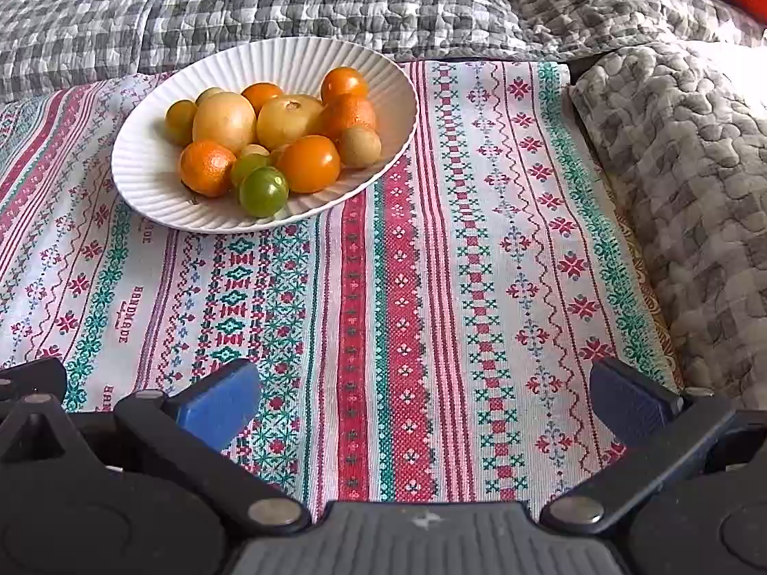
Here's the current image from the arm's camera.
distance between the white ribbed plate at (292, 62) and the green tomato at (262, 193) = 171 mm
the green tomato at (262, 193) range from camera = 260 mm
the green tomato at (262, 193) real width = 28 mm
